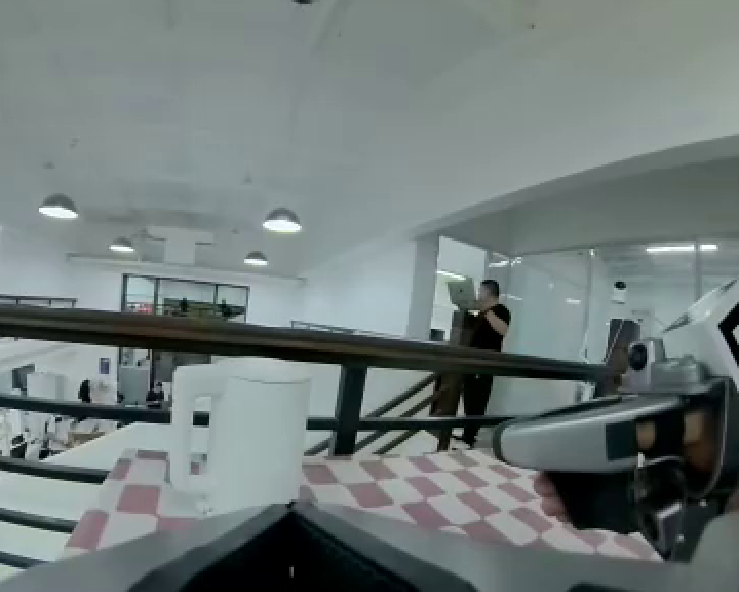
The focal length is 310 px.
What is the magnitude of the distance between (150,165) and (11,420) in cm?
493.8

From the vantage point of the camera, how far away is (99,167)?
3.471m

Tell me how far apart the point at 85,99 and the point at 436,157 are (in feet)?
13.138

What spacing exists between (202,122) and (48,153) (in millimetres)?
2424

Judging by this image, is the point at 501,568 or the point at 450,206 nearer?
the point at 501,568

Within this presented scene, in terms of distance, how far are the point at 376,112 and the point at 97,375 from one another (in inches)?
297.73

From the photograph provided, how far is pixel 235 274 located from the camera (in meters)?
6.256

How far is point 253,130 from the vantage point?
3602 mm

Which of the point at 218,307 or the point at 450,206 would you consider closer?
the point at 450,206

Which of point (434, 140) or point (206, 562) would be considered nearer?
point (206, 562)

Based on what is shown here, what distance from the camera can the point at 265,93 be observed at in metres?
3.095

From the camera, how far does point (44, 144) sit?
8.572 ft

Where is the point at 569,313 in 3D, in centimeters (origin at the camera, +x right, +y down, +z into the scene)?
(265.9, 16.0, 400.2)

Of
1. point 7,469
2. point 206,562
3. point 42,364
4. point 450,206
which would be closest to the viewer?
point 206,562

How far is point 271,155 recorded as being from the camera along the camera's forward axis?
4.067 m

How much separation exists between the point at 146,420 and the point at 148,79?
377.4 cm

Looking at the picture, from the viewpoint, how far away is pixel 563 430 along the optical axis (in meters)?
0.148

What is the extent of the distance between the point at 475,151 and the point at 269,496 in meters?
3.068

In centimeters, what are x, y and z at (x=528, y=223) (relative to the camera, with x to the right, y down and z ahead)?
(178.1, -82.5, 347.8)

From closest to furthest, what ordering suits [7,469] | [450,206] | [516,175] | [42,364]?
[7,469], [516,175], [450,206], [42,364]

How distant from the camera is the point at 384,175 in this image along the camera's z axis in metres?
4.085

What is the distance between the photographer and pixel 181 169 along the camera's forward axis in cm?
403.4

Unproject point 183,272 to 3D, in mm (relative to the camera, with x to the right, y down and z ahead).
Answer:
(-3899, -616, 5834)
